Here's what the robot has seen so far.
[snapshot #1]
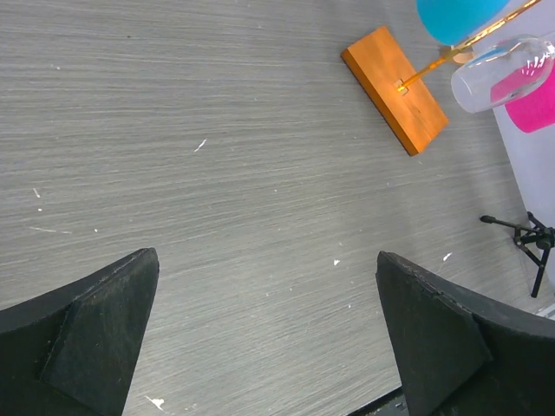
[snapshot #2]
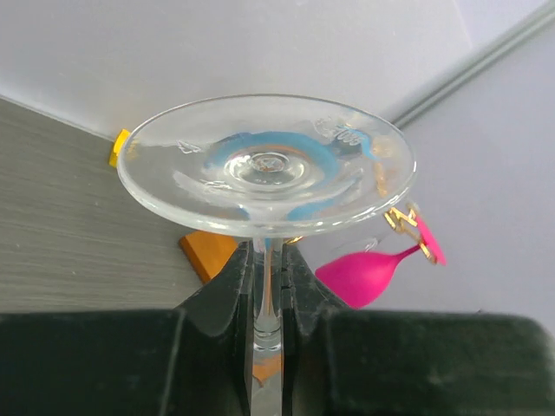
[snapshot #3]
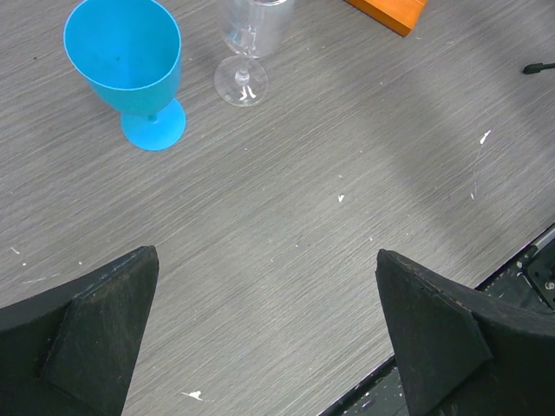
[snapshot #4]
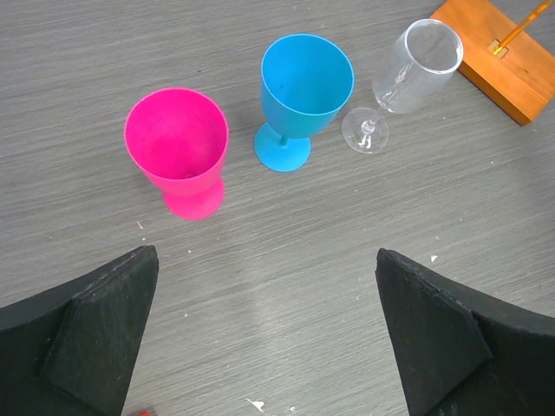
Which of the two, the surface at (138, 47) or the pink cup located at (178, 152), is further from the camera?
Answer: the surface at (138, 47)
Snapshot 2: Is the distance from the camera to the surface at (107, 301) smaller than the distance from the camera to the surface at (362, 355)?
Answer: no
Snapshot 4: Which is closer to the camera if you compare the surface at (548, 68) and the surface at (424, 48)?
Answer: the surface at (424, 48)
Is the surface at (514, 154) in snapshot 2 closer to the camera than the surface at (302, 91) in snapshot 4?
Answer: no
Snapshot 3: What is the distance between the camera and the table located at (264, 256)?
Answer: 43.6cm
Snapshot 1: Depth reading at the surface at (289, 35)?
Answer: 58.3cm
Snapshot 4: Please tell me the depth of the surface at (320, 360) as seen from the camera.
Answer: 43.1cm
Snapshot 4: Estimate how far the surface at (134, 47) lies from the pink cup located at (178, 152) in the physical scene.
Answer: 21.3cm
